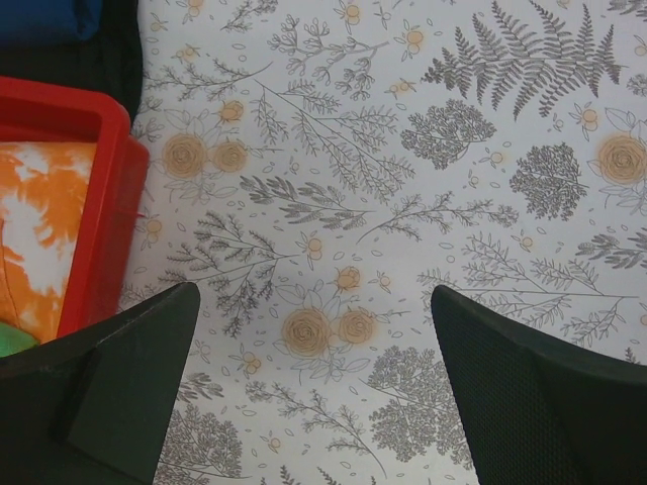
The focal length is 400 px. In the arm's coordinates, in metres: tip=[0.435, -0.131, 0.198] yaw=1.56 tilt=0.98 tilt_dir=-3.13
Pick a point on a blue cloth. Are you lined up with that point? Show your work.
Blue cloth: at (30, 22)
Where the gripper would land if lowered vertically: (321, 290)
Offset right in the image ≈ -0.217 m
Offset up in the image ≈ 0.198 m
Image right, in the arm's axes = (cos(yaw), sin(yaw)) = (cos(1.56), sin(1.56)) = (0.011, 1.000)
Image up, in the arm's axes = (-sin(yaw), cos(yaw)) = (-1.000, 0.011)
Move = offset right × image right + offset up × image up = -0.217 × (0.011, 1.000) + 0.198 × (-1.000, 0.011) = (-0.200, -0.215) m
New position = tip + move = (0.435, -0.131) + (-0.200, -0.215) = (0.235, -0.346) m
Length of the move = √((-0.200)² + (-0.215)²) = 0.294 m
Lined up (within 0.02 m)? 0.294 ≥ 0.02, so no
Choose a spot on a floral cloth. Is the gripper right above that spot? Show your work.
Floral cloth: at (356, 156)
Where the gripper would land if lowered vertically: (321, 290)
Offset right in the image ≈ 0.028 m
Offset up in the image ≈ 0.111 m
Image right, in the arm's axes = (cos(yaw), sin(yaw)) = (cos(1.56), sin(1.56)) = (0.011, 1.000)
Image up, in the arm's axes = (-sin(yaw), cos(yaw)) = (-1.000, 0.011)
Move = offset right × image right + offset up × image up = 0.028 × (0.011, 1.000) + 0.111 × (-1.000, 0.011) = (-0.111, 0.029) m
New position = tip + move = (0.435, -0.131) + (-0.111, 0.029) = (0.324, -0.102) m
Length of the move = √((-0.111)² + 0.029²) = 0.115 m
Lined up (within 0.02 m)? 0.115 ≥ 0.02, so no
